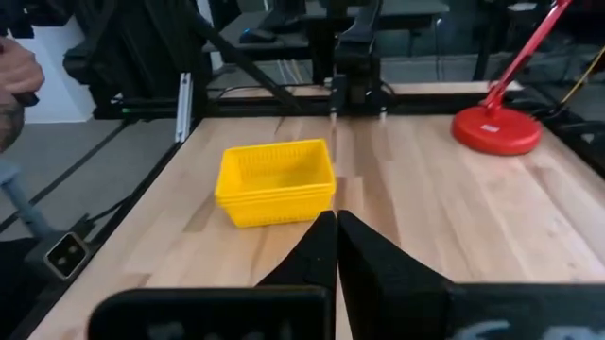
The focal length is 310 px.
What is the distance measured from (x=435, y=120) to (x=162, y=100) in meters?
0.67

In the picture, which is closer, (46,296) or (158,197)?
(46,296)

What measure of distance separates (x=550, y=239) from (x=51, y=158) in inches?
121.88

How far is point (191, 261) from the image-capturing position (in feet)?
1.29

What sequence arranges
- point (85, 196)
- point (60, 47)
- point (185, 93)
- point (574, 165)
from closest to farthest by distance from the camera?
point (574, 165)
point (185, 93)
point (85, 196)
point (60, 47)

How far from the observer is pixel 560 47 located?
2731 mm

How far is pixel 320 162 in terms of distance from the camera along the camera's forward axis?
1.523ft

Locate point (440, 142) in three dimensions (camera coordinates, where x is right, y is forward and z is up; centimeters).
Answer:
(25.3, 58.2, 5.3)

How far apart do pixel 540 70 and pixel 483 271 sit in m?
3.42

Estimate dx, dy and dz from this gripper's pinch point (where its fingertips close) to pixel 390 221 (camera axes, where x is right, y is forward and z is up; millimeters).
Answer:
(105, 320, -54)

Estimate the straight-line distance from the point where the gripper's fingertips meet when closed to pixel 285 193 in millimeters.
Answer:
278

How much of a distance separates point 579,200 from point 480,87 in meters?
0.41

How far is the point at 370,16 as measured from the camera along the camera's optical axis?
0.65 metres

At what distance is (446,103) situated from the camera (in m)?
0.68

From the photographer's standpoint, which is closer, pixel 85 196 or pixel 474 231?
pixel 474 231

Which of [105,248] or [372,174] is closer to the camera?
[105,248]

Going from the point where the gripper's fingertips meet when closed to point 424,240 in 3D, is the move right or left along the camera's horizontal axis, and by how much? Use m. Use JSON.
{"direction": "right", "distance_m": 0.141}

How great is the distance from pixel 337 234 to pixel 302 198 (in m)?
0.31

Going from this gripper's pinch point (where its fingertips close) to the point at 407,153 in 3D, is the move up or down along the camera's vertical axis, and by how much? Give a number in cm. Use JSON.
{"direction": "up", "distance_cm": 4.8}

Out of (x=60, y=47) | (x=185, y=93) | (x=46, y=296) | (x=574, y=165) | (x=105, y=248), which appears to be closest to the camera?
(x=46, y=296)

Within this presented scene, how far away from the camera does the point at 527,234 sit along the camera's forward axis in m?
0.39

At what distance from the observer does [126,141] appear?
2529mm

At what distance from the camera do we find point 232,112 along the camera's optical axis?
0.72 meters

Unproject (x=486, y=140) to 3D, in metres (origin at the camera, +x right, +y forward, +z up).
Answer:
(0.314, 0.536, 0.052)

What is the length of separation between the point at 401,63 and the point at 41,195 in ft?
10.69

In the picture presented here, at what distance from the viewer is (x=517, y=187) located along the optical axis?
0.47 meters

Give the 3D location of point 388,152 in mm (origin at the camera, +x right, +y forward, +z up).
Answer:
(147, 565, 32)
